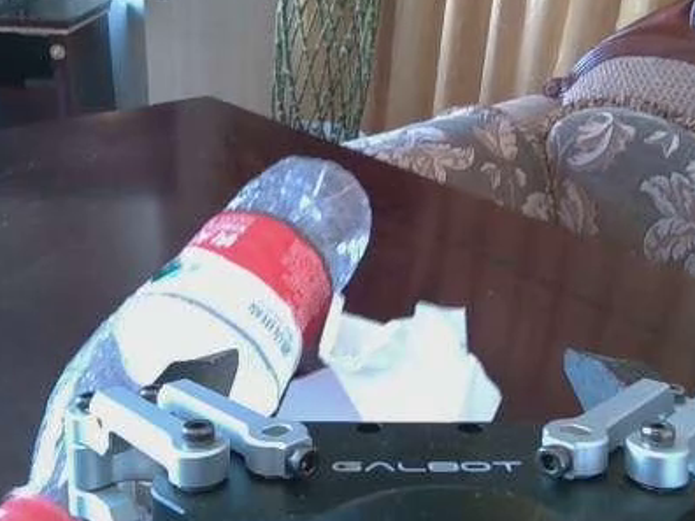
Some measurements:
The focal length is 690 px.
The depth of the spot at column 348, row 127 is 2.1 m.
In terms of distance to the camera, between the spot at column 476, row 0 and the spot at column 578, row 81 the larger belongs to the spot at column 476, row 0.
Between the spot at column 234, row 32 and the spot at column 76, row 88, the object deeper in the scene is the spot at column 234, row 32.
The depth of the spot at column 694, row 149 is 1.2 m.
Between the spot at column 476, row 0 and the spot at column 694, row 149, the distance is 1.3 m.
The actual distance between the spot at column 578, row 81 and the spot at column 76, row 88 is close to 1.5 m.
